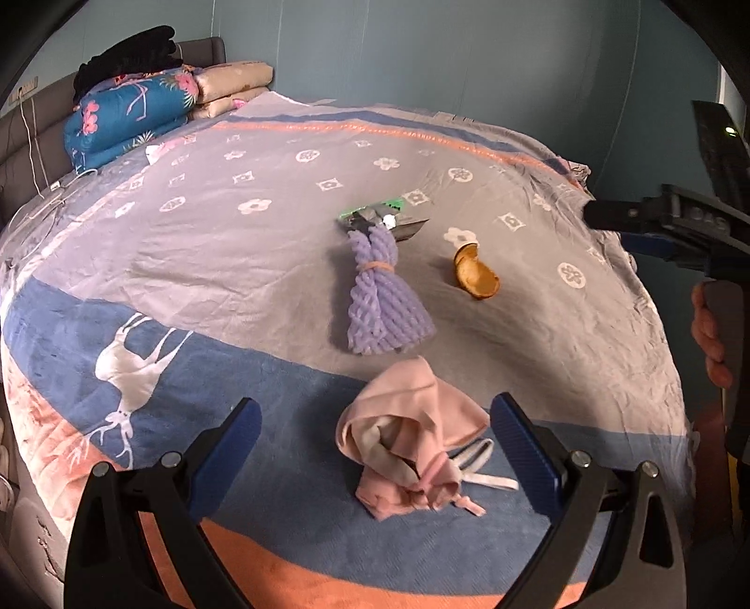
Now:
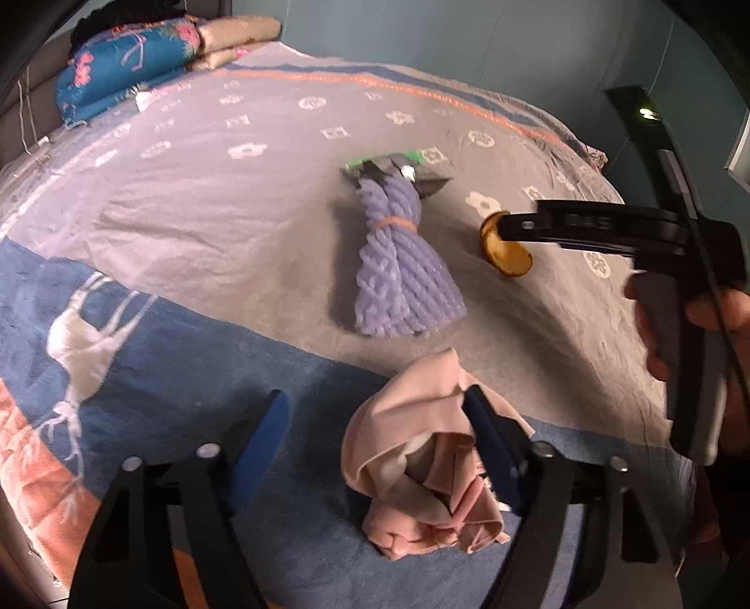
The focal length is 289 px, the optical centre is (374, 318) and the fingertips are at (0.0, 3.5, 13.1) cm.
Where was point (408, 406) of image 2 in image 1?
[376, 398]
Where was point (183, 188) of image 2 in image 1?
[203, 242]
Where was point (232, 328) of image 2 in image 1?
[256, 354]
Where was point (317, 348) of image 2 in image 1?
[320, 365]
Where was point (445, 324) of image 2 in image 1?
[418, 341]
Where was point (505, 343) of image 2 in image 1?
[473, 353]
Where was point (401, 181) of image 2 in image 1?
[382, 230]
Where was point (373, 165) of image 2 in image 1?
[360, 216]
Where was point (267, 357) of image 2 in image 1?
[283, 373]
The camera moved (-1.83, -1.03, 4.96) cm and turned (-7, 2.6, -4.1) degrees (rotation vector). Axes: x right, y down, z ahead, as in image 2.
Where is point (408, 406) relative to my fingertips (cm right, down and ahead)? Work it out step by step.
Same point in image 1: (376, 398)
Lens distortion: small
With the camera's turn undone = (376, 398) rotated by (7, -2.6, 4.1) degrees = (359, 361)
Parallax in x = 359 - 408 = -49 px
Pixels from centre = 359 - 374 = -15 px
Depth = (focal length * move right - pixels from centre * move ahead) / parallax = (289 * (-1.83) - (-15) * 4.96) / (-49) = (-528.87 - (-74.4)) / (-49) = -454.47 / (-49) = 9.3 cm
Right of the camera = (x - centre x) * depth / focal length = (408 - 374) * 9.3 / 289 = 1.1 cm
Down from the camera = (y - centre y) * depth / focal length = (406 - 318) * 9.3 / 289 = 2.8 cm
From the fingertips = (right, down, depth) - fingertips = (1.1, 2.8, 9.3) - (0.0, 3.5, 13.1) = (1.1, -0.7, -3.8) cm
If I closed now, would that point be between the fingertips? maybe
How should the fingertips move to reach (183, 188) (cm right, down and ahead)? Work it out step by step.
Same point in image 1: (203, 242)
Lens distortion: too large to triangulate
Depth by eye ~ 21.9 cm
Right of the camera ~ -19.1 cm
Down from the camera ~ -13.0 cm
From the fingertips = (right, down, depth) - fingertips = (-19.1, -13.0, 21.9) - (0.0, 3.5, 13.1) = (-19.1, -16.5, 8.8) cm
If I closed now, would that point be between the fingertips? no
